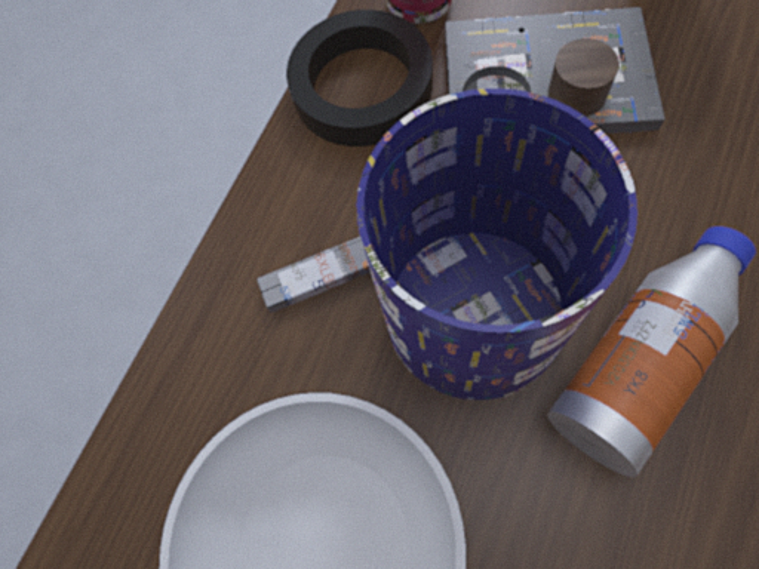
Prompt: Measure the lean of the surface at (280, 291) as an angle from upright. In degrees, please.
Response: 89 degrees.

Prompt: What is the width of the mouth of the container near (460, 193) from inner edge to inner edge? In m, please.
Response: 0.110 m.

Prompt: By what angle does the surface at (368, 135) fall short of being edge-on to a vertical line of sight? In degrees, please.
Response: 0 degrees.

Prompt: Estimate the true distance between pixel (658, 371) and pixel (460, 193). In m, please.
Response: 0.145 m.

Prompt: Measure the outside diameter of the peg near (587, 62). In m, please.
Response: 0.041 m.

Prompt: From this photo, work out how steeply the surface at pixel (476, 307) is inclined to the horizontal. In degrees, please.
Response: 0 degrees.

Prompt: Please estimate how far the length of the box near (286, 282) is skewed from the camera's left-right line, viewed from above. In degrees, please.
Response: 22 degrees.

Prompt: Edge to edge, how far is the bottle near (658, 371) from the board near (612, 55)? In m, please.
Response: 0.094 m.

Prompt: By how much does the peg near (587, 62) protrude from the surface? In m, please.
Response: 0.032 m.

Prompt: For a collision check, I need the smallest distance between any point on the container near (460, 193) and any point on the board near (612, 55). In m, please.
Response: 0.075 m.

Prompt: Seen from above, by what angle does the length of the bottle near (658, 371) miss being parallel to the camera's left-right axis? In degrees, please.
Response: 50 degrees.

